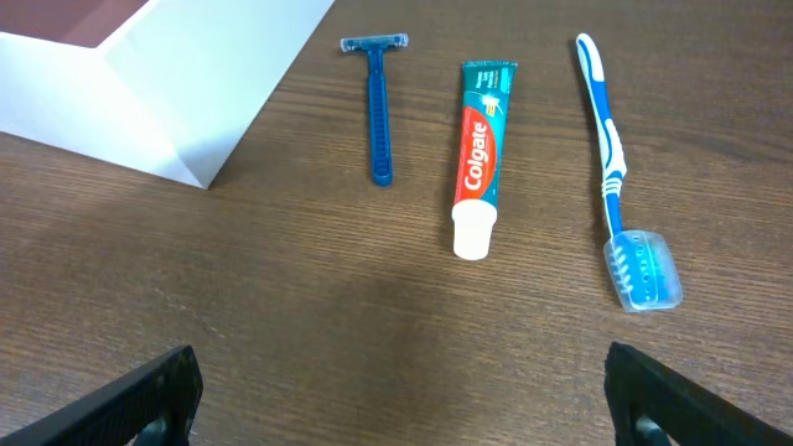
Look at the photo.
**Question:** Which direction in the camera image, left or right, would you advise sending the gripper so it ends up nearer the toothpaste tube? Format: JSON
**Answer:** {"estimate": "right"}

**Question:** Annotating this image, I draw a line starting at the gripper and ending at the toothpaste tube. Does it head right or left? Format: JSON
**Answer:** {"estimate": "right"}

